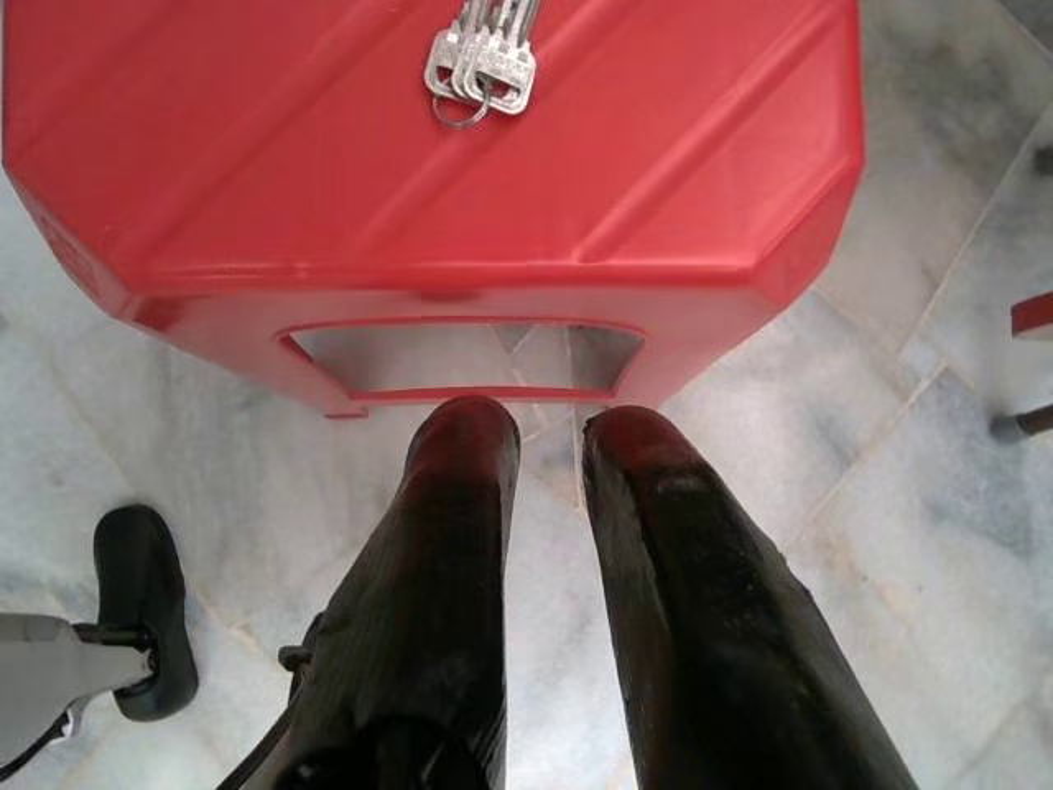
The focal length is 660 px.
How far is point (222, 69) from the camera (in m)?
0.196
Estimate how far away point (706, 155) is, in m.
0.198
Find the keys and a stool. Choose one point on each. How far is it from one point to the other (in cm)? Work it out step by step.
Keys: at (481, 68), depth ~ 19.3 cm
Stool: at (295, 183), depth ~ 19.6 cm
Gap across the image ~ 6.5 cm
Depth gap = 19.6 - 19.3 = 0.3 cm
Straight-line distance = sqrt(gap across the image**2 + depth gap**2) = sqrt(6.5**2 + 0.3**2) = 6.5 cm
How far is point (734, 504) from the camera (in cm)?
7.5
